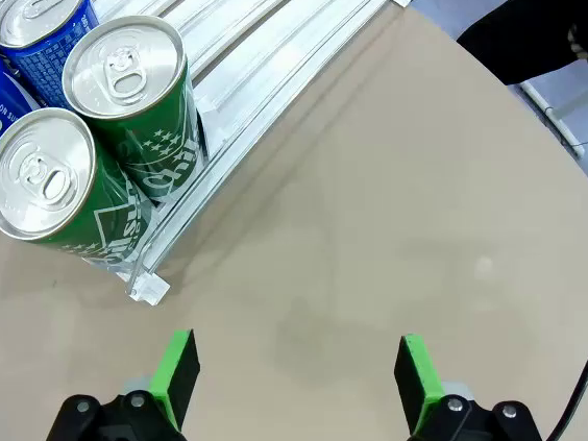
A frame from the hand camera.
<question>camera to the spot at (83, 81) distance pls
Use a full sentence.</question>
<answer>From where the picture was taken, the spot at (83, 81) is about 125 millimetres away.</answer>
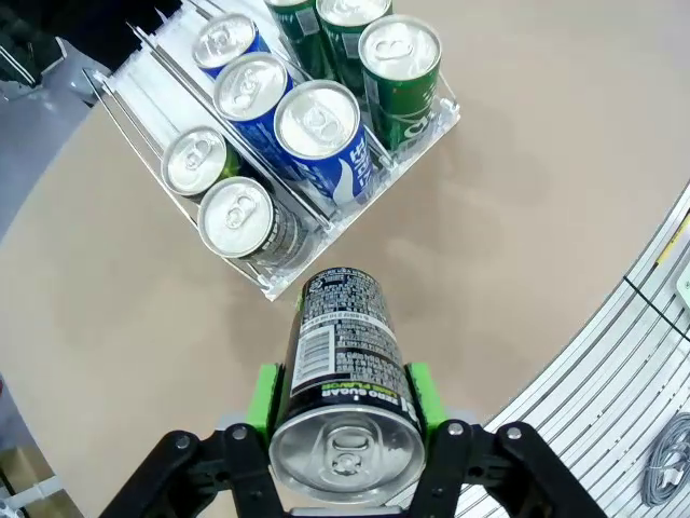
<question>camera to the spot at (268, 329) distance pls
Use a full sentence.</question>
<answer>From where the picture was taken, the spot at (268, 329) is about 357 millimetres away.</answer>
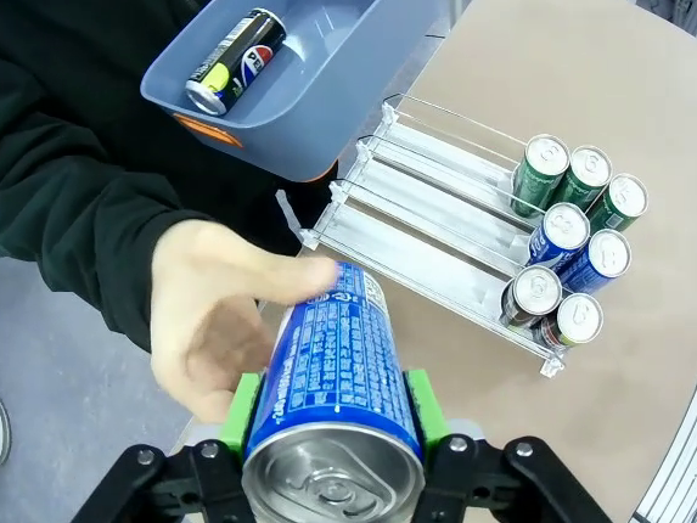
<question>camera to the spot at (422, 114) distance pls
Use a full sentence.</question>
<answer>From where the picture was taken, the spot at (422, 114) is about 644 millimetres away.</answer>
